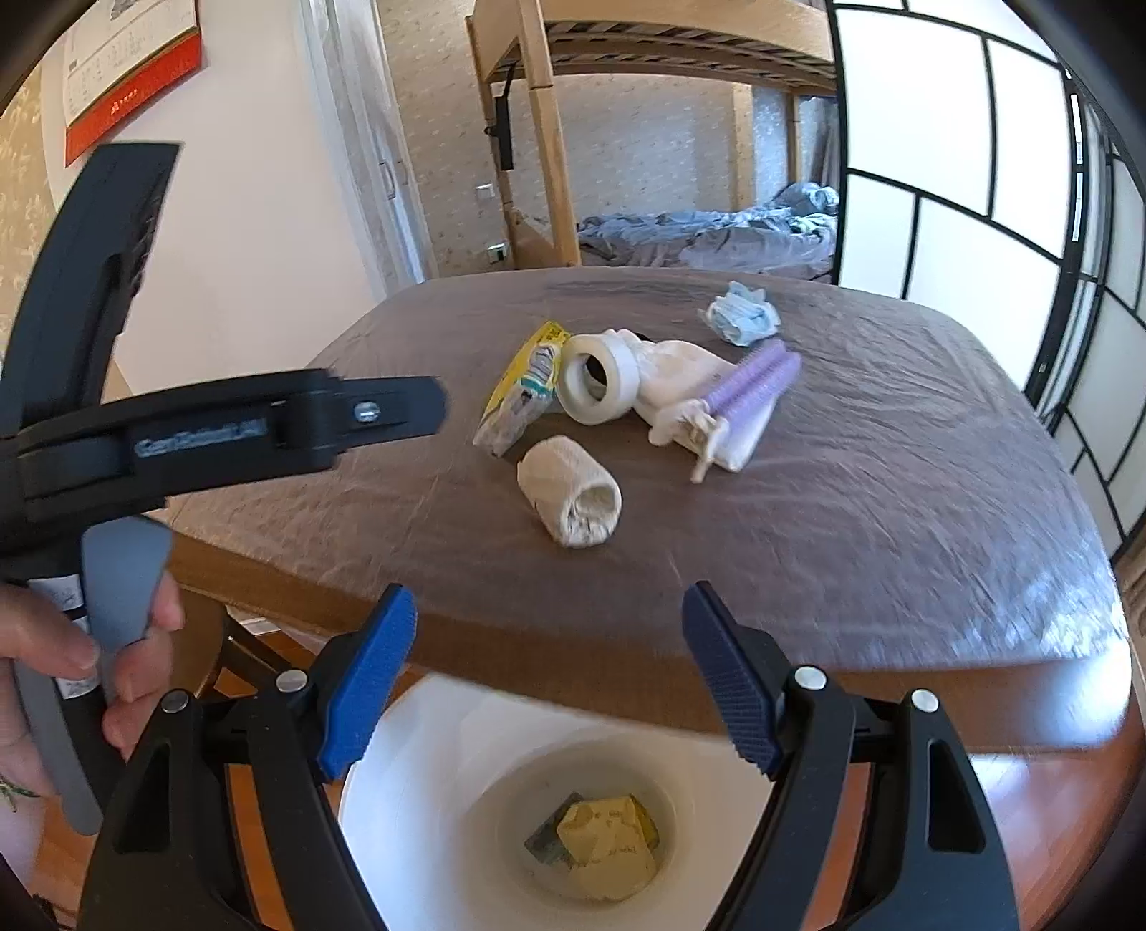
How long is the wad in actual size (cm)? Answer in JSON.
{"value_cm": 5.4}
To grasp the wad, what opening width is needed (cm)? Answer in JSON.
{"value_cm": 3.6}
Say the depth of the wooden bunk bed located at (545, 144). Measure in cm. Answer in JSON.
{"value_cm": 94.8}
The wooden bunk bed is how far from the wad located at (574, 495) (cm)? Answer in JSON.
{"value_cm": 120.8}
